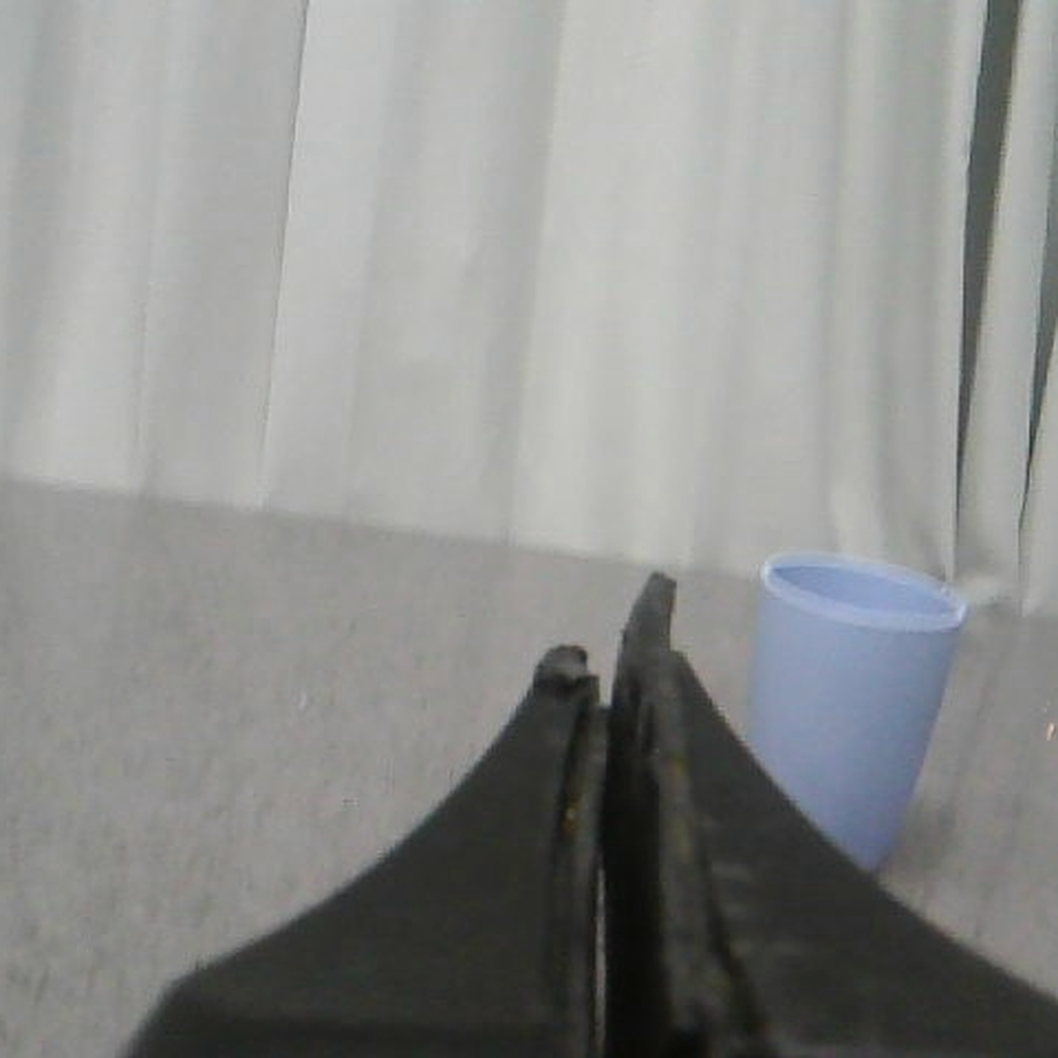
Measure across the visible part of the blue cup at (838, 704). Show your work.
Actual size ≈ 6.8 cm
Edges: (752, 680), (930, 730)
Apparent size = √((930 − 752)² + (730 − 680)²) = 185 px
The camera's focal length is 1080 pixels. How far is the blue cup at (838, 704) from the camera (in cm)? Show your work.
Distance from the camera = focal length × actual size / apparent size = 1080 × 6.8 / 185 = 39.7 cm
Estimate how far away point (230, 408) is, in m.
0.781
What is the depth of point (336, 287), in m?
0.763
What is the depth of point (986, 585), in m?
0.838
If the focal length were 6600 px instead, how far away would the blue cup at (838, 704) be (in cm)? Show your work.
Distance from the camera = focal length × actual size / apparent size = 6600 × 6.8 / 185 = 242.6 cm
